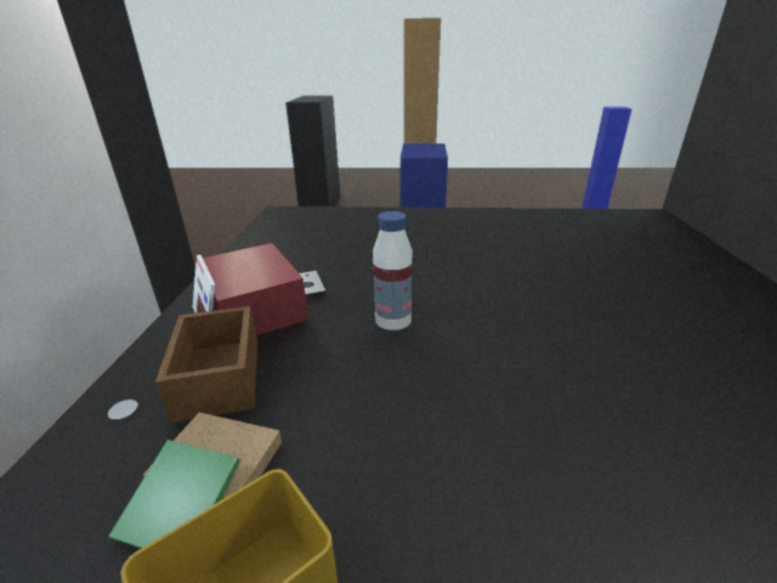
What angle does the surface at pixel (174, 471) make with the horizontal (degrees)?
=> 19
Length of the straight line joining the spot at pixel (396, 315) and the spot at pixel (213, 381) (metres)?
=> 0.215
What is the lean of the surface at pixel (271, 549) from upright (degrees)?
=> 90
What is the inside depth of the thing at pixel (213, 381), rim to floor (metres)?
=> 0.043
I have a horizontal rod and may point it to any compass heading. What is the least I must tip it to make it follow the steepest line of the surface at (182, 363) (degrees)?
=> 90
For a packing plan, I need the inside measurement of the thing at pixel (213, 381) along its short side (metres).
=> 0.061
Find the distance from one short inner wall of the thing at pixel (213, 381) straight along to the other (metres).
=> 0.096
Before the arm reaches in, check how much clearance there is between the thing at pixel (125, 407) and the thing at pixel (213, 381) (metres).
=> 0.035
